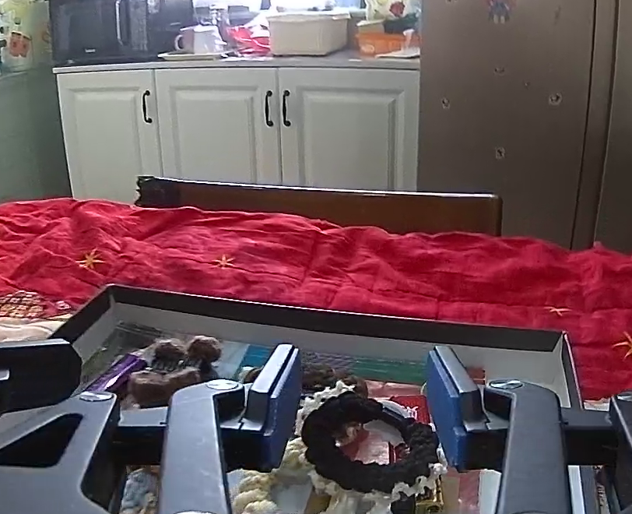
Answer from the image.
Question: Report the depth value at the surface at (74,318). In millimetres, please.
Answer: 373

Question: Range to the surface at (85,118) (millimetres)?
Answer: 1992

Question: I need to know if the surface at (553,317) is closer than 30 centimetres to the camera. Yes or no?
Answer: no

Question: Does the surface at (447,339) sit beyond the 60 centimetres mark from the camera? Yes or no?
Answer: no

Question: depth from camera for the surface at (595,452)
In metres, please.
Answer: 0.083

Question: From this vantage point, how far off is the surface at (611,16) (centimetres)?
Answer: 108.1

